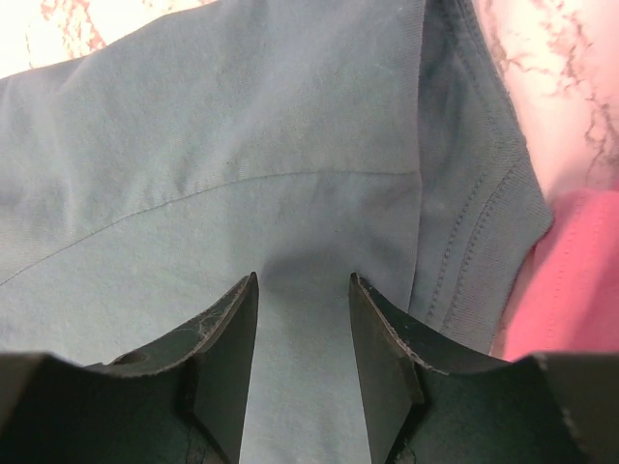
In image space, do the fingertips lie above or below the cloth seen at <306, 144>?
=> Below.
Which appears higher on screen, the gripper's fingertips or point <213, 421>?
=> The gripper's fingertips.
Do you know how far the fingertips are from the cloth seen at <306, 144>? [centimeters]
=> 5.5 centimeters.
